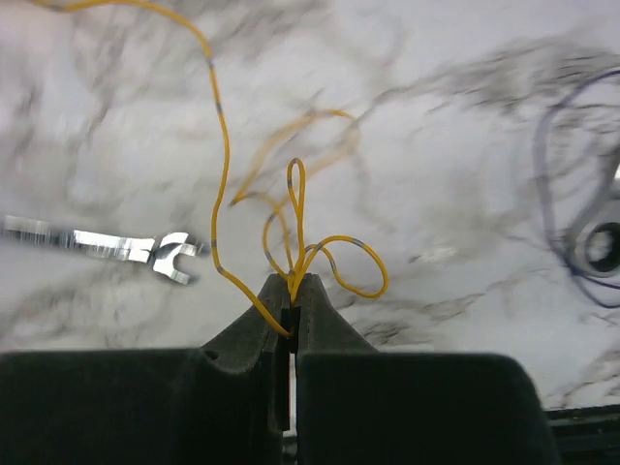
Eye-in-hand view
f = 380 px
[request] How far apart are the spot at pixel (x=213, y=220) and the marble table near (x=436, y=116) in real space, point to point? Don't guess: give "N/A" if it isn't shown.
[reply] 5.2 inches
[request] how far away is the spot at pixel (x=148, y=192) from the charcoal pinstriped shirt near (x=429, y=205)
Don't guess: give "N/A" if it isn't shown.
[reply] N/A
